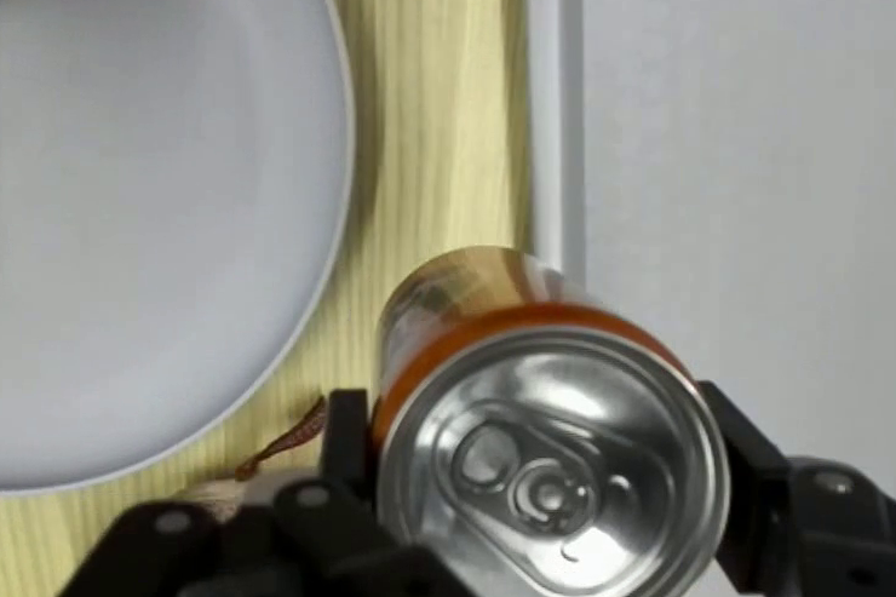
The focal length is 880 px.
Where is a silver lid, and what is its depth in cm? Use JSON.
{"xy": [552, 475], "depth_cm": 14.3}
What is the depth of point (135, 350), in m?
0.324
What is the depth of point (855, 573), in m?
0.094
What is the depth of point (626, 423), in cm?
14.0
